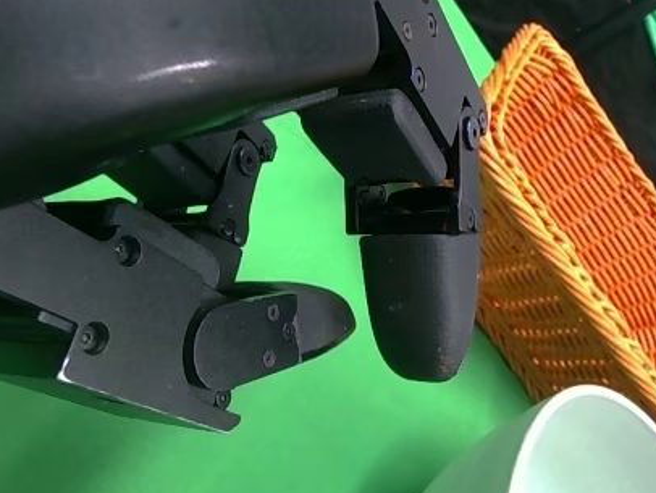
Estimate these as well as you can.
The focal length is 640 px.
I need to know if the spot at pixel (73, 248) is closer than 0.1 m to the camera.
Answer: Yes
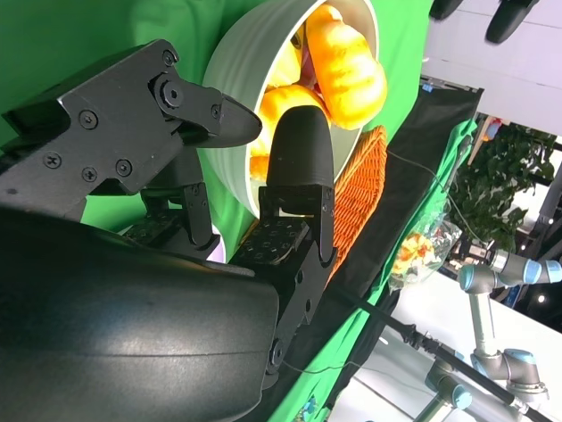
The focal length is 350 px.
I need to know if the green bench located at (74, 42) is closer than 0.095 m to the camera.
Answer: No
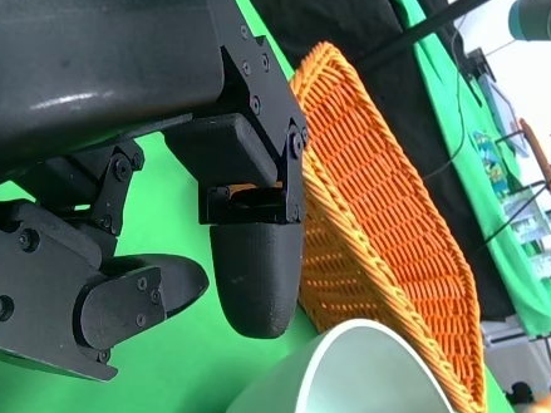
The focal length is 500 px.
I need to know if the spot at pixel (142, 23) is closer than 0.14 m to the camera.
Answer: Yes
